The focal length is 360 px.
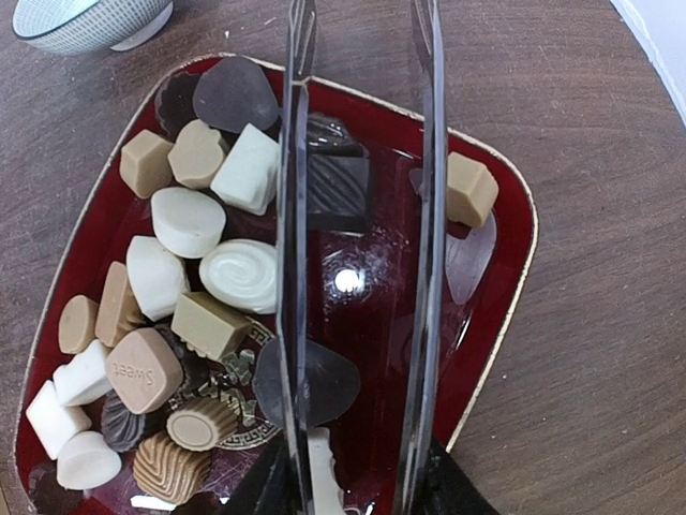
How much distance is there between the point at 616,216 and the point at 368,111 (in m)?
0.123

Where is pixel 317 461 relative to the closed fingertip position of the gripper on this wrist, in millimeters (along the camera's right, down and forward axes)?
(-12, 13, 14)

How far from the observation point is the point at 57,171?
0.151m

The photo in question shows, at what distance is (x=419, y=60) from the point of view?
15.2cm

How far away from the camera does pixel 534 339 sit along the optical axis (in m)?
0.130

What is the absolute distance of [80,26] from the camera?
0.346ft

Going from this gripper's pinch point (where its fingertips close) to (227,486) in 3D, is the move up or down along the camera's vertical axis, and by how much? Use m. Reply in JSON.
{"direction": "down", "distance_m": 0.040}

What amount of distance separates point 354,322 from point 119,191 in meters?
0.114

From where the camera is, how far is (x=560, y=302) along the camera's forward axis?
132 millimetres

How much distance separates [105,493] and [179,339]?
100 millimetres

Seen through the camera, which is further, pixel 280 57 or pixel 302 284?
pixel 280 57

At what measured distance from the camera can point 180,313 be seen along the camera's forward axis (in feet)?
0.374

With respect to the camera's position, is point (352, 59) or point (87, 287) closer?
point (87, 287)

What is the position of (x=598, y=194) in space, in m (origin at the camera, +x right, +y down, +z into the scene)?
(0.115, -0.028, 0.139)

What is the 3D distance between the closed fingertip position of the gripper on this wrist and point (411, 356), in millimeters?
44

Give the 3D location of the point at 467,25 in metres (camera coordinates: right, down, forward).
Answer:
(0.062, -0.119, 0.156)

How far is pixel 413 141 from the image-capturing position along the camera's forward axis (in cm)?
13.3

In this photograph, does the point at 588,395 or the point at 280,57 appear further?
the point at 280,57

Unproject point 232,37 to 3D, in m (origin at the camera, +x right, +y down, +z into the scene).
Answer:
(-0.060, -0.113, 0.160)

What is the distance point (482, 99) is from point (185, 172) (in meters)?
0.131

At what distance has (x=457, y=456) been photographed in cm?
12.3

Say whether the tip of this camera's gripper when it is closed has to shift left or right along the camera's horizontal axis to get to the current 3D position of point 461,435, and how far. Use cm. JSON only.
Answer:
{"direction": "right", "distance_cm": 4.2}

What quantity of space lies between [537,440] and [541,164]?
11.8cm

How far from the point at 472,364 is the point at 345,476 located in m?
0.064

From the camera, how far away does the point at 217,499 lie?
0.121 metres
